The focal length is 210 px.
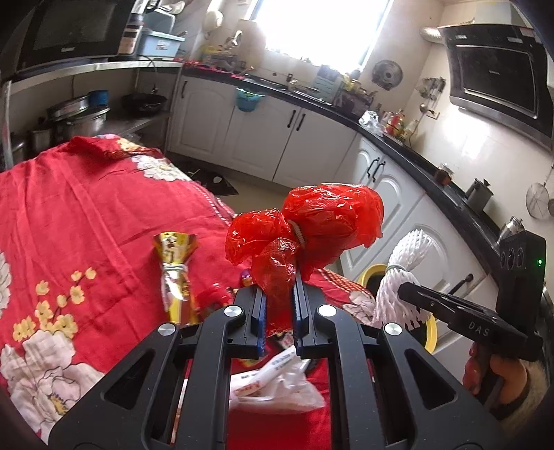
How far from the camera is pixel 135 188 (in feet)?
1.008

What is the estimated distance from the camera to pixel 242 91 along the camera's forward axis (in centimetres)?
106.3

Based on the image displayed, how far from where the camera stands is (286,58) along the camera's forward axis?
1.446 meters

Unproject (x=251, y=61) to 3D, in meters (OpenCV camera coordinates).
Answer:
(-0.211, -1.342, 1.436)

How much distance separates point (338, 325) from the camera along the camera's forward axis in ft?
0.225

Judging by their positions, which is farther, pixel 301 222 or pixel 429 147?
pixel 429 147

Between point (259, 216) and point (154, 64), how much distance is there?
3.812 ft

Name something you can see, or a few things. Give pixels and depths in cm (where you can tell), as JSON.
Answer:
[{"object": "white plastic bag", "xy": [277, 384], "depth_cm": 14.3}, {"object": "gold wrapper", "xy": [176, 273], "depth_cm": 20.9}, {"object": "red flowered cloth", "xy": [86, 215]}, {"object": "crumpled red plastic bag", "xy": [311, 225], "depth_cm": 11.6}]

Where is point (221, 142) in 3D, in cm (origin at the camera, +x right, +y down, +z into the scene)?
(-38.5, -53.8, 138.3)

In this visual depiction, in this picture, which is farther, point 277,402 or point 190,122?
point 190,122

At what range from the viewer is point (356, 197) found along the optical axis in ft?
0.427

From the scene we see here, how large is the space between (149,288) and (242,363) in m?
0.131

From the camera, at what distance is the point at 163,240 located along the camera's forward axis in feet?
0.740

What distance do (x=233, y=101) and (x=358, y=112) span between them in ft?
3.497

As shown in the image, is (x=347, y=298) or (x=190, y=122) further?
(x=190, y=122)

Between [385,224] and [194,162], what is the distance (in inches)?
52.65

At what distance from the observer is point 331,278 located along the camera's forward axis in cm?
33.4

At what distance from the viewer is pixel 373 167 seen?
103.6cm
